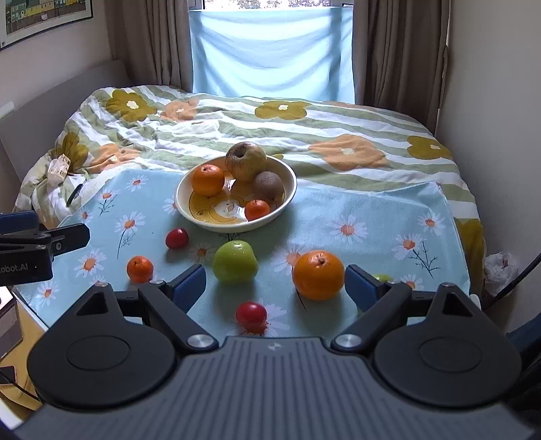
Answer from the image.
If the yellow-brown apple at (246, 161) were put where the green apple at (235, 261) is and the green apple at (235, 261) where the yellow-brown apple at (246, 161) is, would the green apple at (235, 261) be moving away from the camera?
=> yes
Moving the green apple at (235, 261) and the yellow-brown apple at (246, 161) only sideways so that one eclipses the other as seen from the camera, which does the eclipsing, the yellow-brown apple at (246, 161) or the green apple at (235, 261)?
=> the green apple
